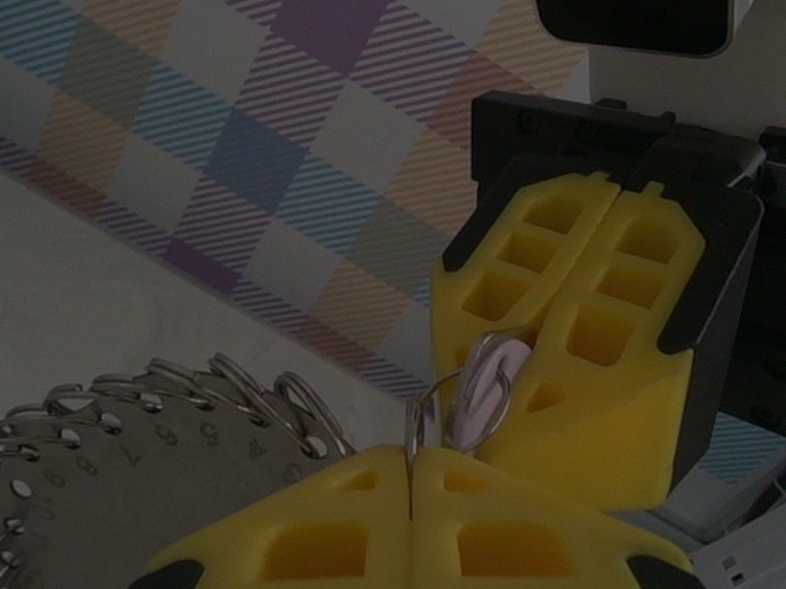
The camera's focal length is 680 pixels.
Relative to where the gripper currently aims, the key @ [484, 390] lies 0.011 m right and 0.003 m up.
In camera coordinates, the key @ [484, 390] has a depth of 0.105 m.
